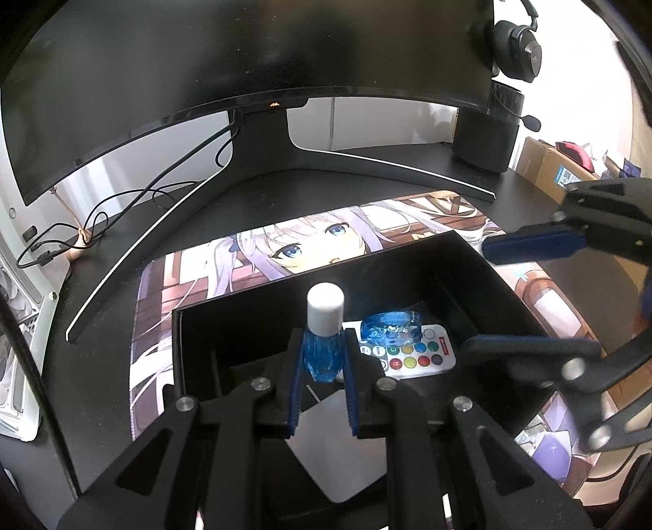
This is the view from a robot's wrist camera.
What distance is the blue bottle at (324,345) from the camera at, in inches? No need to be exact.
Approximately 4 in.

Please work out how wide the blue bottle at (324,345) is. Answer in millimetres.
Approximately 16 mm.

